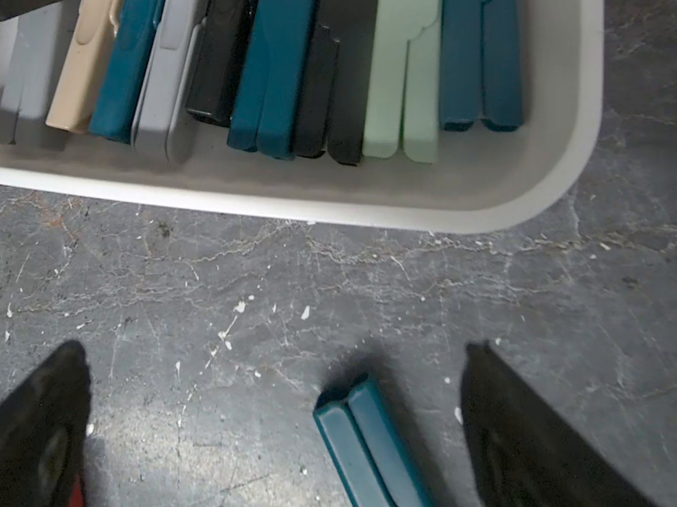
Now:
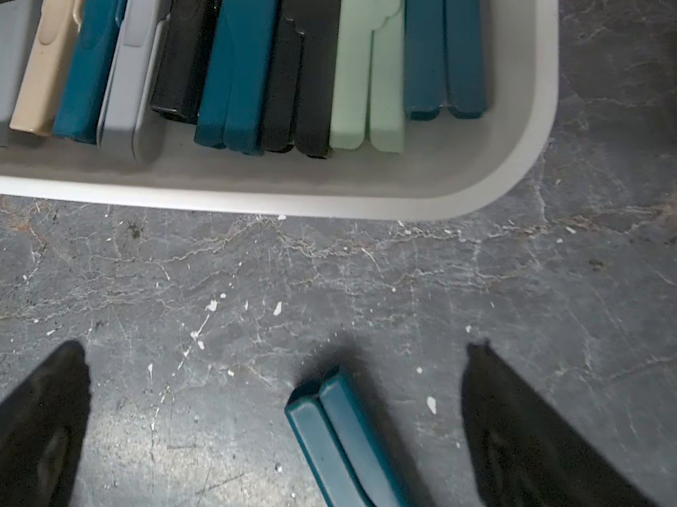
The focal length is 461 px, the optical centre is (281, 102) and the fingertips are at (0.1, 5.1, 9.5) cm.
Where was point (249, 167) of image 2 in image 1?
[280, 171]
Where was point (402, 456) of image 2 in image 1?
[428, 464]
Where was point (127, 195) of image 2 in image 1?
[157, 195]
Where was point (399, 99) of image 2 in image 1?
[434, 109]
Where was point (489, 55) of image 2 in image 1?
[527, 69]
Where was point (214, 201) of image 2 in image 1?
[243, 204]
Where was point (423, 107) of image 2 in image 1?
[458, 118]
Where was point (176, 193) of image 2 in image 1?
[205, 195]
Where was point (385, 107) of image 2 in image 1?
[419, 117]
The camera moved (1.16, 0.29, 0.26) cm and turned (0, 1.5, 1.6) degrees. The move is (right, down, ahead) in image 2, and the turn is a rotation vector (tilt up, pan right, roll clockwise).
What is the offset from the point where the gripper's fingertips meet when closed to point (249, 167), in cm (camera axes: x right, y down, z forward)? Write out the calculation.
Match in image 1: (280, 171)
Lens distortion: small
Without the rotation = (280, 171) rotated by (0, -1.5, -1.6) degrees = (270, 171)
Parallax in x = 270 - 249 = 21 px
Pixels from centre = 270 - 281 = -11 px
Depth = (focal length * move right - pixels from centre * move ahead) / parallax = (461 * 1.16 - (-11) * 0.26) / 21 = (534.76 - (-2.86)) / 21 = 537.62 / 21 = 25.6 cm
Right of the camera ~ -1.7 cm
Down from the camera ~ 3.3 cm
From the fingertips = (right, down, depth) - fingertips = (-1.7, 3.3, 25.6) - (0.1, 5.1, 9.5) = (-1.8, -1.8, 16.1) cm
Between the fingers? no
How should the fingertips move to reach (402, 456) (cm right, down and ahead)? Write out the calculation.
Match in image 1: (428, 464)
Lens distortion: small
Without the rotation = (428, 464) rotated by (0, -1.5, -1.6) degrees = (425, 457)
Parallax in x = 425 - 402 = 23 px
Pixels from centre = 425 - 281 = 144 px
Depth = (focal length * move right - pixels from centre * move ahead) / parallax = (461 * 1.16 - 144 * 0.26) / 23 = (534.76 - 37.44) / 23 = 497.32 / 23 = 21.6 cm
Right of the camera ~ 5.8 cm
Down from the camera ~ 15.5 cm
From the fingertips = (right, down, depth) - fingertips = (5.8, 15.5, 21.6) - (0.1, 5.1, 9.5) = (5.7, 10.4, 12.1) cm
Between the fingers? no
